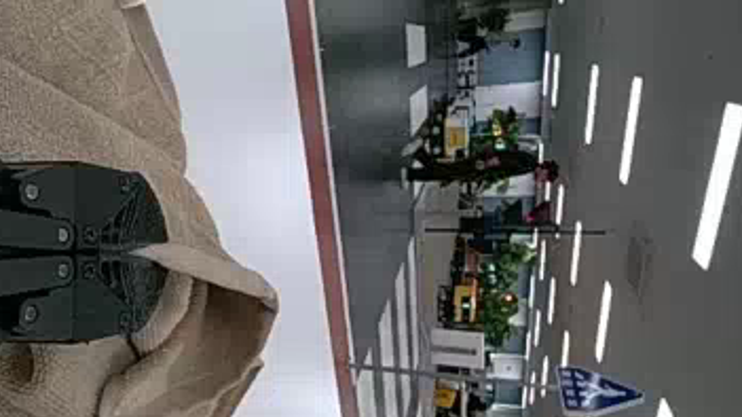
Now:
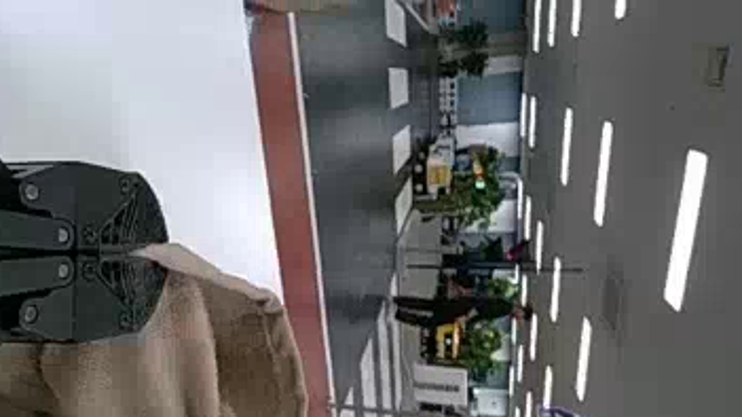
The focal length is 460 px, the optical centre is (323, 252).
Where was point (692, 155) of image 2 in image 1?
[730, 108]
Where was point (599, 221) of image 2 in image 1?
[624, 179]
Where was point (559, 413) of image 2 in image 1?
[578, 372]
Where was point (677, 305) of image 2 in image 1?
[705, 264]
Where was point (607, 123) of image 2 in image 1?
[637, 79]
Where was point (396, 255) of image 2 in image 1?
[414, 218]
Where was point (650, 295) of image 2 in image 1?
[676, 253]
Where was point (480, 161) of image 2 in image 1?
[500, 122]
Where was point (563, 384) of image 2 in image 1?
[581, 348]
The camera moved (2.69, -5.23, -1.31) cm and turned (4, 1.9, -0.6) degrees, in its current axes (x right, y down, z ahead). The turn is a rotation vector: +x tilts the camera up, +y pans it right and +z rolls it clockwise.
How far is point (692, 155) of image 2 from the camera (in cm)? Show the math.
In image 1: (730, 108)
Lens distortion: small
Without the rotation = (730, 108) rotated by (-4, -1.9, 0.6) degrees = (698, 150)
Disparity in x = 698 - 692 = 6 px, too small to triangulate
Estimated depth ~ 348.9 cm
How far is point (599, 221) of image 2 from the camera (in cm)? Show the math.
In image 1: (624, 179)
Lens distortion: small
Without the rotation = (624, 179) rotated by (-4, -1.9, 0.6) degrees = (601, 216)
Disparity in y = 216 - 221 = -5 px, too small to triangulate
Estimated depth ~ 602.8 cm
